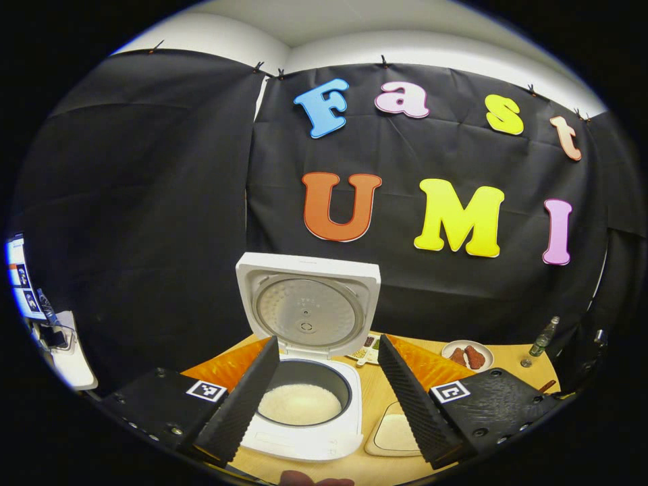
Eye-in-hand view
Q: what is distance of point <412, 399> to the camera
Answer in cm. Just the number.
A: 6.8
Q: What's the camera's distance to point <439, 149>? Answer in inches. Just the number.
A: 25.2
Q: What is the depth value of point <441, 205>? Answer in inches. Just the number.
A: 26.5
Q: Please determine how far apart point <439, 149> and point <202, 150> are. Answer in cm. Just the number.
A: 89.6
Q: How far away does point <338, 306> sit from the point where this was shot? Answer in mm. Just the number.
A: 329
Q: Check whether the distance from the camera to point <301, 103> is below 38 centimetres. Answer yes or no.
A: no
